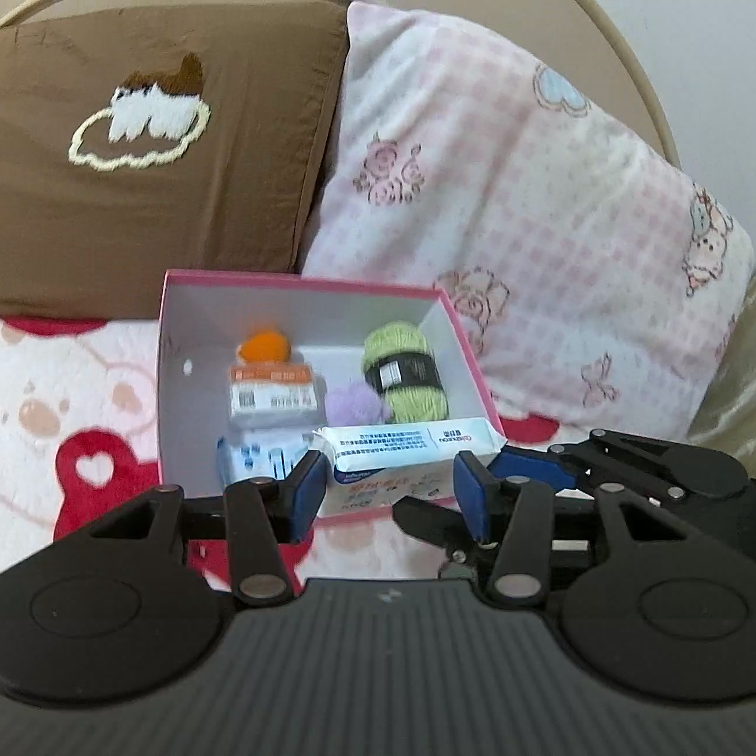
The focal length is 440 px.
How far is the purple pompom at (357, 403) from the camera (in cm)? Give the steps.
True span ≈ 5.6 cm
Endpoints: (324, 405), (384, 402)
Apparent span = √((384 − 324)² + (405 − 402)²) = 60 px
Distance = focal length × true span ÷ apparent span = 440 × 5.6 ÷ 60 = 41.1 cm
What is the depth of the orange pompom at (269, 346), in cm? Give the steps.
True span ≈ 5.1 cm
Endpoints: (240, 346), (290, 346)
Apparent span = 290 − 240 = 50 px
Distance = focal length × true span ÷ apparent span = 440 × 5.1 ÷ 50 = 44.9 cm
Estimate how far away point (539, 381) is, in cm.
53.1
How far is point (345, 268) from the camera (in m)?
0.449
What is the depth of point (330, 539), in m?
0.370
